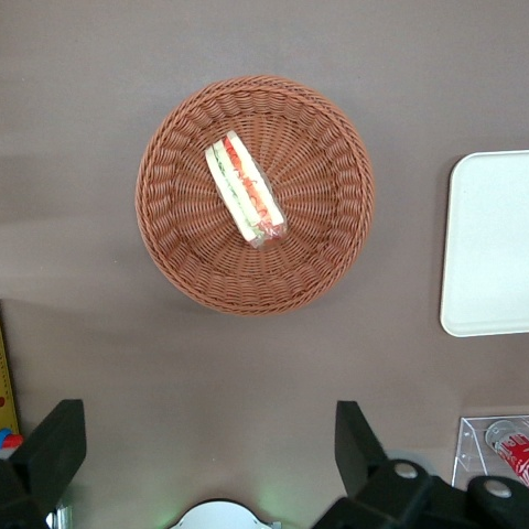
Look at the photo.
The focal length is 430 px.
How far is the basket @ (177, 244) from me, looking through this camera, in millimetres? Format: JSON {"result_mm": 571}
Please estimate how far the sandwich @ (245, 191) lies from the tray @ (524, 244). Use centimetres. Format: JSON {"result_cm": 42.2}
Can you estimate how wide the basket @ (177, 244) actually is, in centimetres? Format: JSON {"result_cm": 29.0}
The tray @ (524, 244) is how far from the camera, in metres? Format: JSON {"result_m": 0.607}
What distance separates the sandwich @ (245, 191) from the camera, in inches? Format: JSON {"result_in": 18.8}
